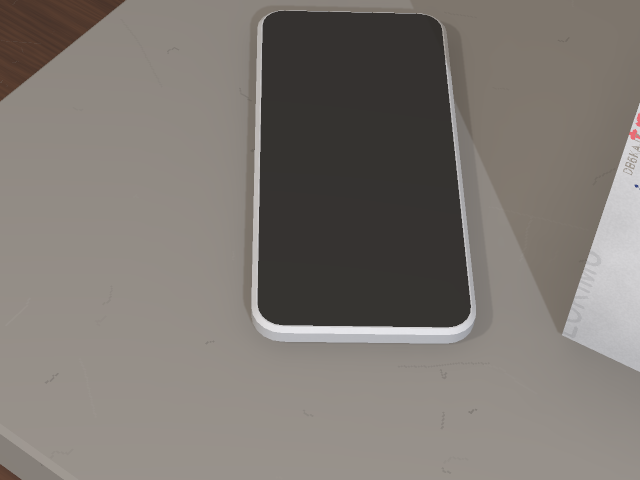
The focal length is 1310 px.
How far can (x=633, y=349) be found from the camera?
16.56 inches

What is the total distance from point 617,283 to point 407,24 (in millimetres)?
160

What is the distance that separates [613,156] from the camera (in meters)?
0.49

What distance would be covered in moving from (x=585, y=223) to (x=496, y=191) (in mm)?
34

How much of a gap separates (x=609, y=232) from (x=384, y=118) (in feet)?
0.40

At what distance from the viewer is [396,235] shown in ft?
1.48

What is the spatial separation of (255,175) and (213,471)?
4.49 inches

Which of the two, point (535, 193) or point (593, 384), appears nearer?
point (593, 384)

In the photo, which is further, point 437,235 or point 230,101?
point 230,101

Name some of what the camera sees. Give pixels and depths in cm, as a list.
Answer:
- phone (358, 182): 46.4 cm

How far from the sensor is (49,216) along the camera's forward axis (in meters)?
0.46

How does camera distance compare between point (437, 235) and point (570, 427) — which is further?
point (437, 235)

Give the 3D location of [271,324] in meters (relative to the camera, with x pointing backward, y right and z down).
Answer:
(-0.425, -0.016, 0.027)

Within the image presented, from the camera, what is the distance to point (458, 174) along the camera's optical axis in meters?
0.47

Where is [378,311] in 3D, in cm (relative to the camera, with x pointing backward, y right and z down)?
(-43.0, 1.9, 2.3)

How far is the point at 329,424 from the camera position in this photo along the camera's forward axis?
412mm

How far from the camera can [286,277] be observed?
1.432 ft

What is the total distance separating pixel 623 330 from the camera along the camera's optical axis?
41.7 centimetres
